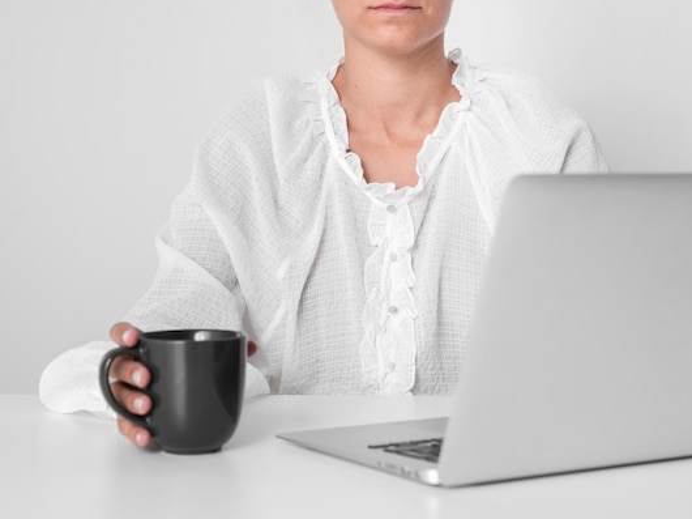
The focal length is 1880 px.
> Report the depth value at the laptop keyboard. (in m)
1.34 meters
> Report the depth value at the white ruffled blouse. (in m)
2.04 meters
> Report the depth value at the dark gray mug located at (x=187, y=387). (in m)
1.38 meters
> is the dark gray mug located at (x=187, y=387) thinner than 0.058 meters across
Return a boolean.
false
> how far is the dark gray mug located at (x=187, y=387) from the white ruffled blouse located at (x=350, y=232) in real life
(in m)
0.68 meters
